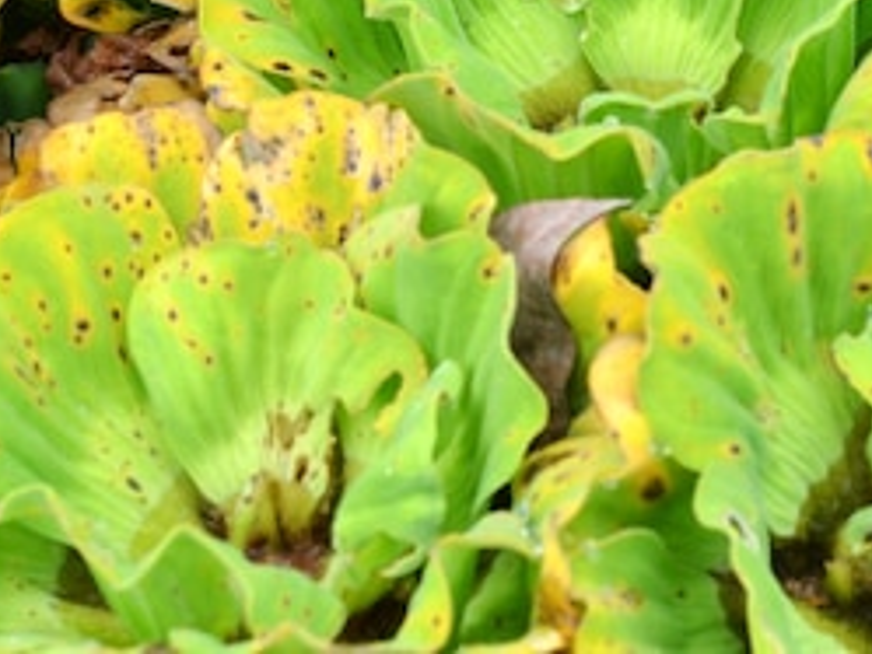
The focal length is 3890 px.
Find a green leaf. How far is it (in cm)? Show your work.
Location: (772, 323)
Opposite edges: (719, 526), (814, 145)
Size in pixels = √((814 - 719)² + (526 - 145)²) = 393 px
True size ≈ 6.2 cm
Depth = focal length · true size / size in pixels = 3890 · 6.2 / 393 = 61.4 cm
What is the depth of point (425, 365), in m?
0.620
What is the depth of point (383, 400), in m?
0.622
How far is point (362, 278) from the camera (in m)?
0.628
